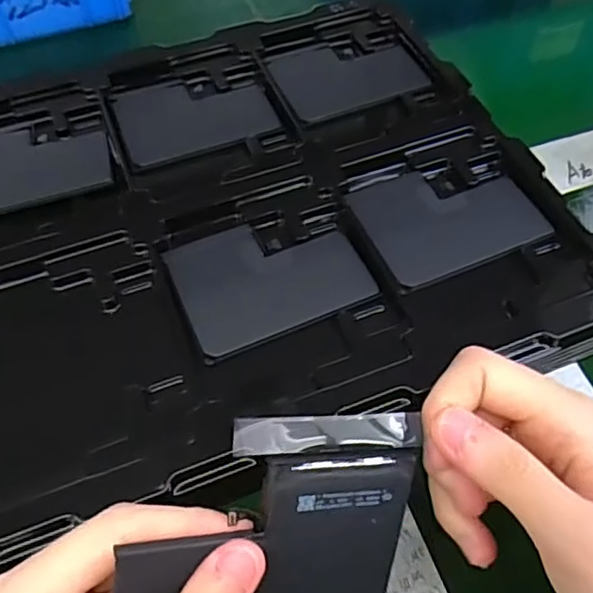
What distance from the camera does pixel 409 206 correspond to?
323 mm

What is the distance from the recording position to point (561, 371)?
0.991ft

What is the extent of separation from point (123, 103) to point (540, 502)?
1.058 feet

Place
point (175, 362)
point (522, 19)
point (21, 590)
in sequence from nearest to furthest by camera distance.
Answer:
point (21, 590), point (175, 362), point (522, 19)

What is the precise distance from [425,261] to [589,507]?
14.9 centimetres

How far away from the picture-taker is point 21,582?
17.1 cm

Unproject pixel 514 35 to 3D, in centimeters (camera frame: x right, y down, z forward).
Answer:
(21.6, -25.8, 59.7)

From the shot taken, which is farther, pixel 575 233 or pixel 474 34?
pixel 474 34

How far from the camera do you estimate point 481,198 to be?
32.4 cm

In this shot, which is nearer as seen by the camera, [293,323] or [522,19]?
[293,323]

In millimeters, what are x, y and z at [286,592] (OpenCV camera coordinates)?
(-3, 96, 195)

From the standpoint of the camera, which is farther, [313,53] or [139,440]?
[313,53]

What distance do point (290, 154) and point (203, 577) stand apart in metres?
0.24

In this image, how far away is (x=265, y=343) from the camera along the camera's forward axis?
0.28m

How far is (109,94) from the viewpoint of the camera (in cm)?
37.8

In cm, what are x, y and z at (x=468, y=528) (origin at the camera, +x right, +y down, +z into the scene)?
(6.0, 8.1, 21.0)

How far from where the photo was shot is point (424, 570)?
253 millimetres

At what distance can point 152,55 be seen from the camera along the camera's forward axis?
0.40m

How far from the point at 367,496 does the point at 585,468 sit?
6.7 cm

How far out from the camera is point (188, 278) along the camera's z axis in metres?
0.30

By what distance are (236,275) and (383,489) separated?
0.14 metres

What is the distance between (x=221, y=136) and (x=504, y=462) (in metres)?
0.25

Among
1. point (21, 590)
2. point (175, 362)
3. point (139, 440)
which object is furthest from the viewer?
point (175, 362)
